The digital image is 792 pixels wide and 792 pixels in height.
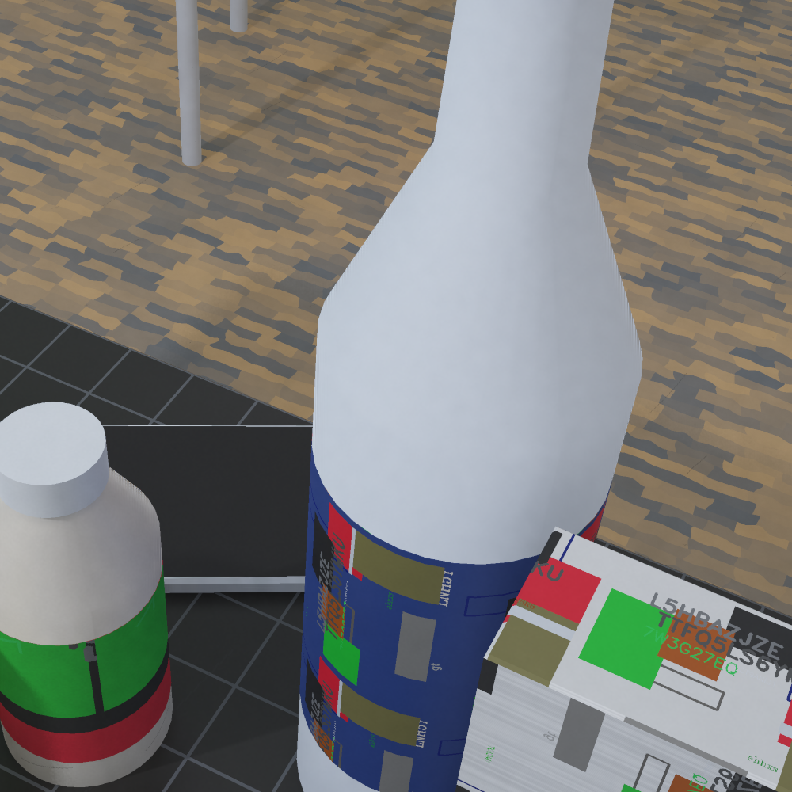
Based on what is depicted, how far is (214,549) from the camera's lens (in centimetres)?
49.1

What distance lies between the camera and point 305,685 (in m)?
0.40

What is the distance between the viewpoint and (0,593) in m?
0.37

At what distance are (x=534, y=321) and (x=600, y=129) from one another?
74.46 inches

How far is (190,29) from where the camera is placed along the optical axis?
71.05 inches

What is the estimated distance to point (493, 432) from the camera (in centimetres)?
28.8

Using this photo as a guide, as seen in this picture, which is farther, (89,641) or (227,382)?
(227,382)

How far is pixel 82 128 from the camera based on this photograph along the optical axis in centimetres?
200.2

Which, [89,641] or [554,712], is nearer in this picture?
[554,712]

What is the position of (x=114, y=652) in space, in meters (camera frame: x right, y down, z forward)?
(-0.080, 0.073, 0.387)

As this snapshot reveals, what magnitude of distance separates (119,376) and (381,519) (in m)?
0.27

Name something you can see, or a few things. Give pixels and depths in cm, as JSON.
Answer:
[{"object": "bottle", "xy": [78, 603], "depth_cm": 36.8}]

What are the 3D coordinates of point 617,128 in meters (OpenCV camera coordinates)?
(0.343, -0.415, 2.111)

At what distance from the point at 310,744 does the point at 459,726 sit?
0.07m

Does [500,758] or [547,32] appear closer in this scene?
[547,32]

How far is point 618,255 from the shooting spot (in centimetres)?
188.6

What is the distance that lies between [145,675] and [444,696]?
10.3 cm

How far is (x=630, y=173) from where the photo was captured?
6.651 ft
